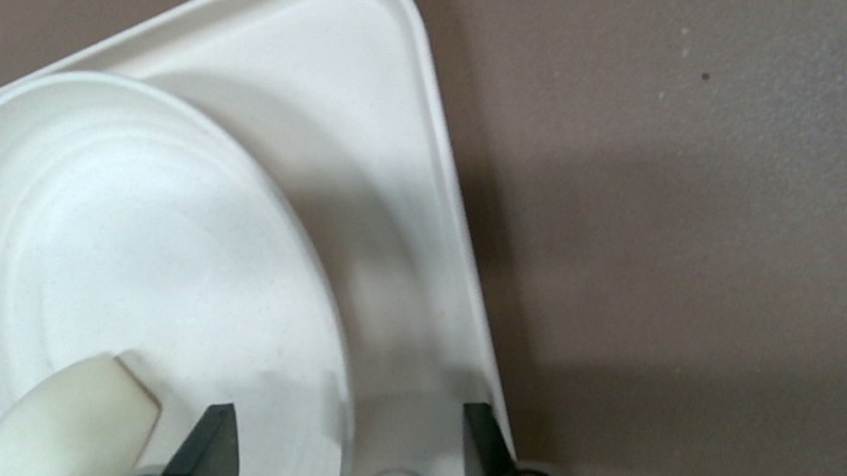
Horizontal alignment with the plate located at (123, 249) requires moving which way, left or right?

Left

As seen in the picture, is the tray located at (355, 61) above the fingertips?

Yes

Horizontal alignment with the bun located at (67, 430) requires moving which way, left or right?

Left

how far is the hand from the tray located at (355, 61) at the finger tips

10.6 cm

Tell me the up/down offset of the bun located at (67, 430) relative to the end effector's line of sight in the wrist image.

Down by 0.8 cm

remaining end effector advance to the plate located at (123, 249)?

3.8 cm

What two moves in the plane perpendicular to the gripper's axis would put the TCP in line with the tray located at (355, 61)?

Right by 0.2 cm and up by 10.6 cm

